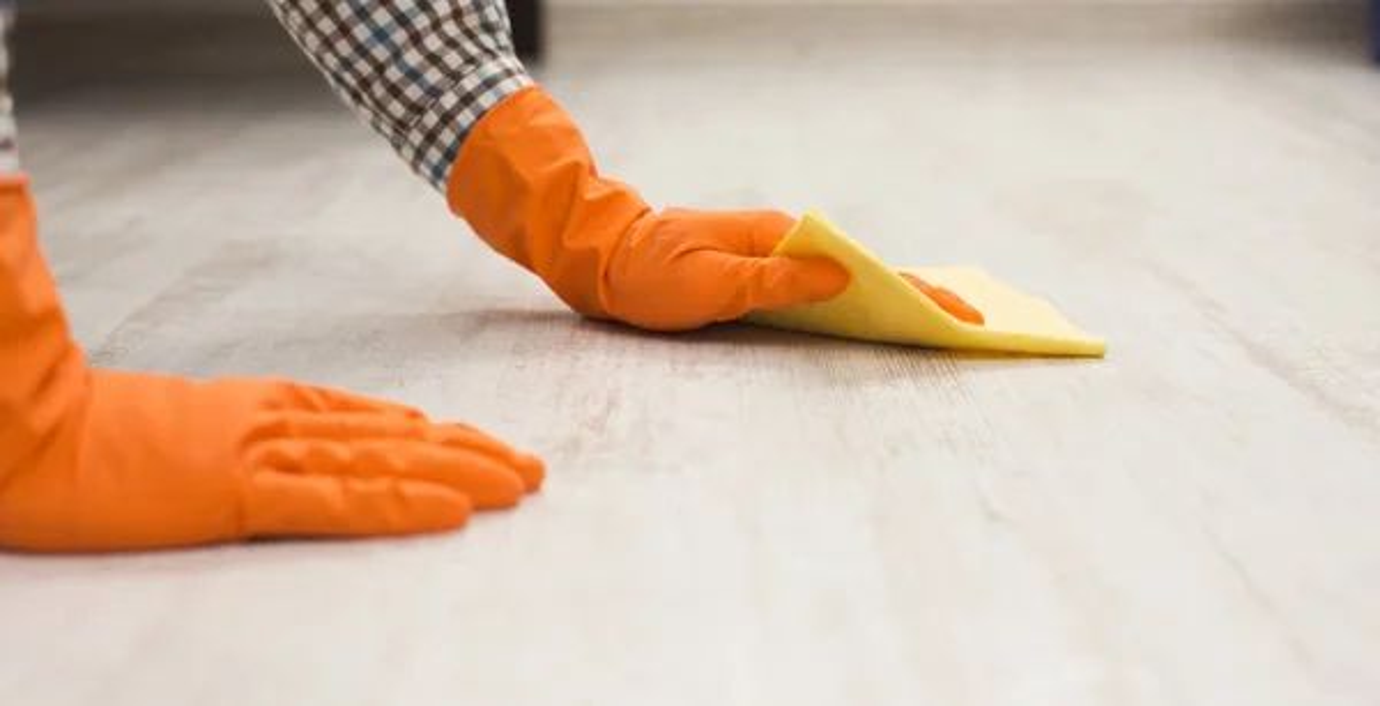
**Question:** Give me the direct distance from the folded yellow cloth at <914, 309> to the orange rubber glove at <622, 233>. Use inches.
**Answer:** It comes to 5.9 inches.

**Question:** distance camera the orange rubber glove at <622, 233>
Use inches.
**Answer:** The depth is 44.0 inches.

